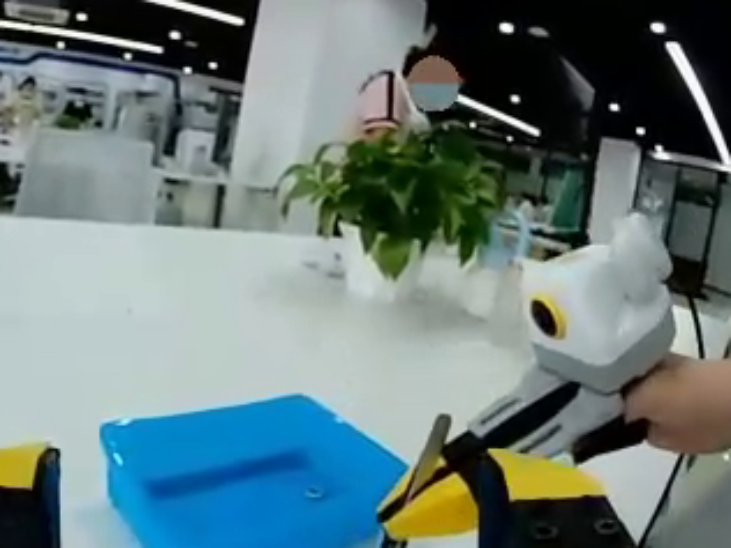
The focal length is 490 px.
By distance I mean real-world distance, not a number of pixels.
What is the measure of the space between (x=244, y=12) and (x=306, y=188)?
450.8 cm

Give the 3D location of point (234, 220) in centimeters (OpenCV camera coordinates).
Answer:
(-91.5, -36.9, 333.1)

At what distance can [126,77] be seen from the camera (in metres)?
4.286

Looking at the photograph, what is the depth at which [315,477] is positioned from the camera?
13.84 inches

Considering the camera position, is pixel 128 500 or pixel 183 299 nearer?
pixel 128 500

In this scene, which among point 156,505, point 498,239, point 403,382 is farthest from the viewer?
point 498,239

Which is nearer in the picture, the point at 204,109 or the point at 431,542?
the point at 431,542

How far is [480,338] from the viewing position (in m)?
0.782

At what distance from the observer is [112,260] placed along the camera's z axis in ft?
2.516

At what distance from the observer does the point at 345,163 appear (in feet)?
2.643

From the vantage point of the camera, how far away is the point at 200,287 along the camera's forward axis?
0.744 metres

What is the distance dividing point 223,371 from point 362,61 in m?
3.011

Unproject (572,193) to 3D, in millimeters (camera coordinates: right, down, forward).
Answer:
(884, -311, 1914)

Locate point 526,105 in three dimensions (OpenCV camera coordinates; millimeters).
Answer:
(1741, -1687, 4711)

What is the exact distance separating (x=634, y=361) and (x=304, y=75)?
310.0 centimetres

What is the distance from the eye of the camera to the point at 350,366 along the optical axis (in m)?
0.583

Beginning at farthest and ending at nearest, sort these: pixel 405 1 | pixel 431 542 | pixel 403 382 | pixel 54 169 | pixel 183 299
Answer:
pixel 405 1
pixel 54 169
pixel 183 299
pixel 403 382
pixel 431 542

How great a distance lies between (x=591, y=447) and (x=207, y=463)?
0.249 meters

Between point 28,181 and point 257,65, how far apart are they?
2.483 metres

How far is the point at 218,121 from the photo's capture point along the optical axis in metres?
4.539

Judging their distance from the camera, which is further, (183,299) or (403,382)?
(183,299)

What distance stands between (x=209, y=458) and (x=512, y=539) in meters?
0.286

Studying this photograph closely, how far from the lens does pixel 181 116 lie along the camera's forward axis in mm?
4466
